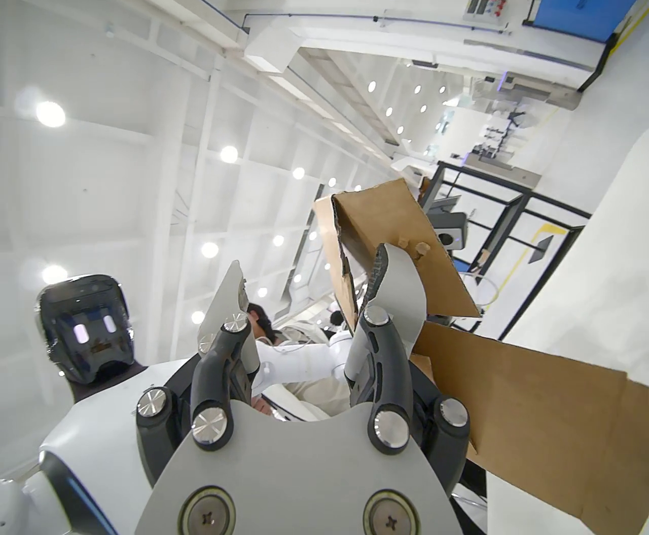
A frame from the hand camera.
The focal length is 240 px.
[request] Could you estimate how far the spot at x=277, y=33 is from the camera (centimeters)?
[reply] 289.2 cm.
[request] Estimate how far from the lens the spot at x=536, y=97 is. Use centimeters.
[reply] 311.0 cm.
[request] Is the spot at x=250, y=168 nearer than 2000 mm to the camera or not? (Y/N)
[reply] N.
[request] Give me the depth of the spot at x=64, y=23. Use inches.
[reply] 75.5 in.
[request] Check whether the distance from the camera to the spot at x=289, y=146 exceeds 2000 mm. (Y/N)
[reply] Y.
